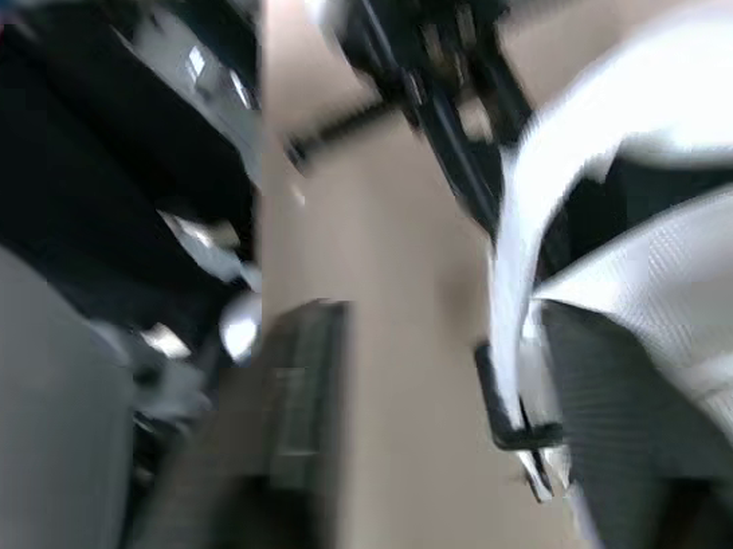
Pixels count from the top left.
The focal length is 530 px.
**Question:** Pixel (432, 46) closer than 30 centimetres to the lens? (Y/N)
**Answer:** Y

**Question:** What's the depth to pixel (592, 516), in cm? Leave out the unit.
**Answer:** 6.9

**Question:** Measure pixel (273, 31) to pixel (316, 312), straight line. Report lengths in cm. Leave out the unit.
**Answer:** 32.0

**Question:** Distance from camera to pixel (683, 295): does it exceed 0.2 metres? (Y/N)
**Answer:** N

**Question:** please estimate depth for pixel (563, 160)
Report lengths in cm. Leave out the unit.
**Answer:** 9.4

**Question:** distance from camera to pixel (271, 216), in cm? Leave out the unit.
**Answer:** 28.3

